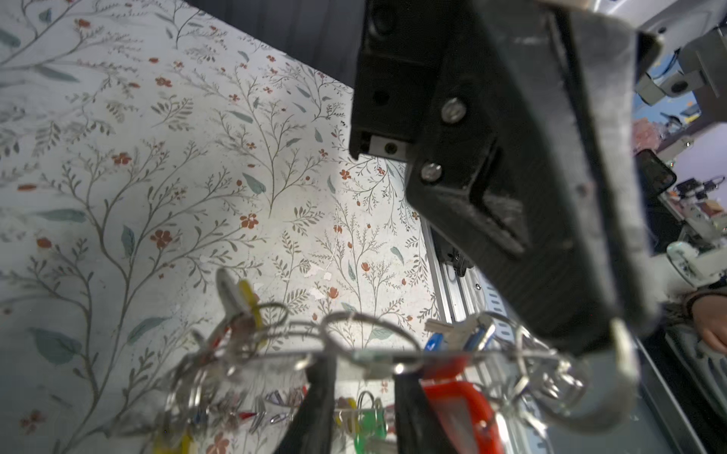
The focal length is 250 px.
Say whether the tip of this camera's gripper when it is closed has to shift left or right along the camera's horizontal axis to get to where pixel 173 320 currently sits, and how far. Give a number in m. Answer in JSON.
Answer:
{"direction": "left", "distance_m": 0.149}

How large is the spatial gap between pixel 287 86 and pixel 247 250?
0.993 feet

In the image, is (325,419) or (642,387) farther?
(642,387)

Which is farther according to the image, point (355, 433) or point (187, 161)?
point (187, 161)

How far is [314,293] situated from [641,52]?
263 millimetres

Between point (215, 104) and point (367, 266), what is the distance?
28.2cm

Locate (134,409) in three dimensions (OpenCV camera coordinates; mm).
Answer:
(-151, 112, 167)

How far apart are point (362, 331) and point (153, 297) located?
0.19 metres

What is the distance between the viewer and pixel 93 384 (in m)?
0.16

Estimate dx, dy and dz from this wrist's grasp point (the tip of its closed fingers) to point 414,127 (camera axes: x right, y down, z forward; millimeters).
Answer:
(22, -89, 12)

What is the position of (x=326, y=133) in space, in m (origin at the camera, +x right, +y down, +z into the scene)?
(-0.061, -0.143, 0.418)

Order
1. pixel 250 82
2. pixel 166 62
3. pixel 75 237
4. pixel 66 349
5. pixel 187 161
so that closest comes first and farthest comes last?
pixel 66 349
pixel 75 237
pixel 187 161
pixel 166 62
pixel 250 82

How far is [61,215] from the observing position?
7.91 inches

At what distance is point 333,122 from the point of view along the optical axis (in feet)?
1.46

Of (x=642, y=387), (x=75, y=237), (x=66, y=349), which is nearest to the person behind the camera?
(x=66, y=349)

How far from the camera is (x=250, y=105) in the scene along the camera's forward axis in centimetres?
36.9

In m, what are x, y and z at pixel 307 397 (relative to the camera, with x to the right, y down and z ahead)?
(-0.016, 0.046, 0.074)

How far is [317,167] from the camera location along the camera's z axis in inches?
14.48

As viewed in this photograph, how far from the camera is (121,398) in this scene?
167 mm

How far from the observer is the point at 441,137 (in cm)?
8.4

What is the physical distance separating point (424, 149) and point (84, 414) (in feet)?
0.80

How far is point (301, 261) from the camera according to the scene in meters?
0.28

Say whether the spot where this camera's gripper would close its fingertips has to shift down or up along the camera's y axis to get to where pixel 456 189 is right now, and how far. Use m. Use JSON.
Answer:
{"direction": "up", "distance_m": 0.064}

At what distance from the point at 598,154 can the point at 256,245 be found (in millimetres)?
269

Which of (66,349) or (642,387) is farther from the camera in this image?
(642,387)

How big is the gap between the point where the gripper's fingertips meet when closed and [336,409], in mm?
161

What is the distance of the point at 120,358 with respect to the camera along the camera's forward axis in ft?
0.58
